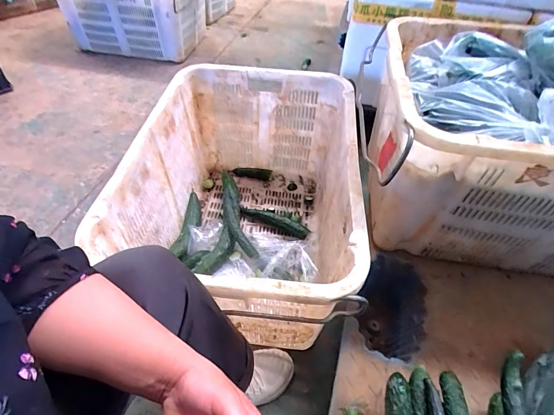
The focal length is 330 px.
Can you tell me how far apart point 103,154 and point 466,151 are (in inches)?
44.17

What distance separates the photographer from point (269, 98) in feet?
3.154

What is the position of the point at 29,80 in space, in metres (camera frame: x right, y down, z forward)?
(-1.030, -0.527, 1.343)

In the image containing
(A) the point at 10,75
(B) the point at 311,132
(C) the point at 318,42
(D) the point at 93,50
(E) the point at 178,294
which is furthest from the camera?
(C) the point at 318,42

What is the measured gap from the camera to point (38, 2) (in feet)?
5.529

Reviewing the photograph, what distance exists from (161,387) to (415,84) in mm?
769

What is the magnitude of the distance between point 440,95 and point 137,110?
3.648 ft

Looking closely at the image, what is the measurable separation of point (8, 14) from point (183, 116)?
155.0 centimetres

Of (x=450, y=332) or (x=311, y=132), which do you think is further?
(x=311, y=132)

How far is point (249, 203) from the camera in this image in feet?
3.453

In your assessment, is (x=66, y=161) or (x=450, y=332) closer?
(x=450, y=332)

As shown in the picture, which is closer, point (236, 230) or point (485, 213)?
point (485, 213)

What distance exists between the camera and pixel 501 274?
760 millimetres

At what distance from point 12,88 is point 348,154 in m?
1.425

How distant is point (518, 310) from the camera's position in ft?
2.322

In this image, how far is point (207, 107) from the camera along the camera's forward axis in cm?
98.7

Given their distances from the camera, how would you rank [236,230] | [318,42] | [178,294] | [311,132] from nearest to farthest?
[178,294] < [236,230] < [311,132] < [318,42]

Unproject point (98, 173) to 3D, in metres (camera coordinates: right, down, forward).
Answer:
(-0.603, -0.115, 1.098)

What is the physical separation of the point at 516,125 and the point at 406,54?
1.260ft

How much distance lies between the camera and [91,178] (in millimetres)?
1080

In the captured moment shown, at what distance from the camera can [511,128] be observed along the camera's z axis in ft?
1.887

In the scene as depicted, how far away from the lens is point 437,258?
76.2 centimetres

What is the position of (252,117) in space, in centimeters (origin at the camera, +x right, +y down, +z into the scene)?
(-7.6, -27.4, 101.5)
